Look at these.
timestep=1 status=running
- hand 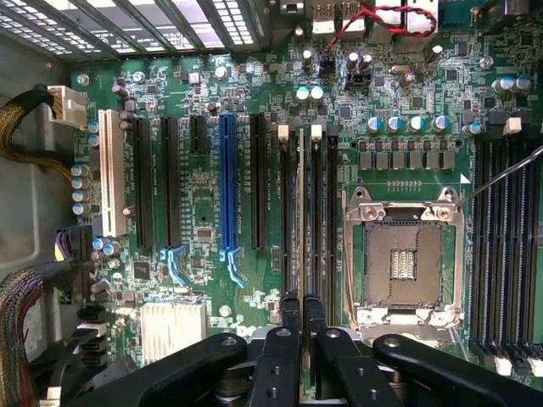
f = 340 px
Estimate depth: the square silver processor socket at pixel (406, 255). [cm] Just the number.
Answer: 22.1
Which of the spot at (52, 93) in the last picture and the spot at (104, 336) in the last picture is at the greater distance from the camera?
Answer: spot at (104, 336) in the last picture
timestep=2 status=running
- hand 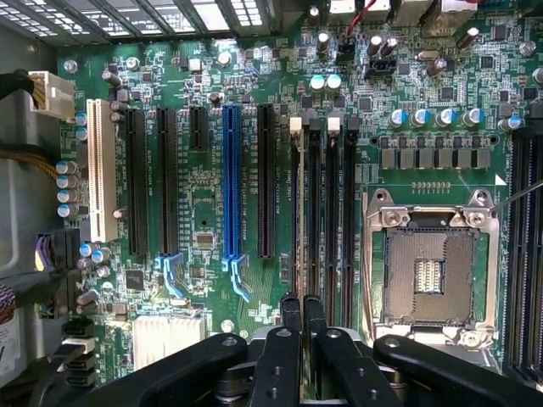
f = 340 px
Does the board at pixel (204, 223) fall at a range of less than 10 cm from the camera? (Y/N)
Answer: N.
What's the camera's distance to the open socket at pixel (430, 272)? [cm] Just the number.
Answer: 19.5
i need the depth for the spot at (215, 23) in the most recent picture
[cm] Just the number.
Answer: 18.7
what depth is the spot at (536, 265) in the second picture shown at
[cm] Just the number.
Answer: 18.8
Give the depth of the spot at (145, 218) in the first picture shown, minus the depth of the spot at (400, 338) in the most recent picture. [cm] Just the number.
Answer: 12.9
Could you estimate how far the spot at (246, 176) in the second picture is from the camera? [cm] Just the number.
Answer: 20.5
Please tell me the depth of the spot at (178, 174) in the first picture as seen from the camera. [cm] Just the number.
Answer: 23.3
